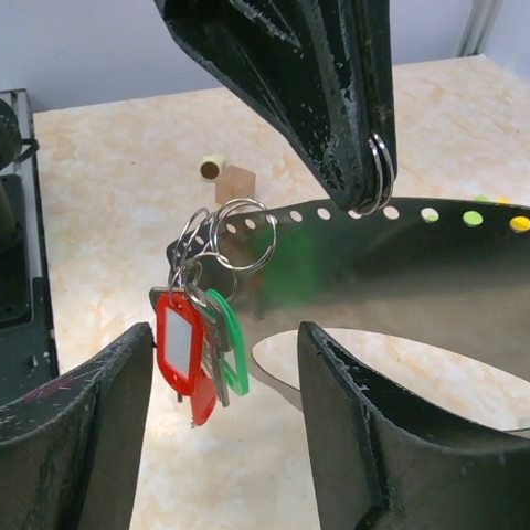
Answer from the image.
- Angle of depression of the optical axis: 45 degrees
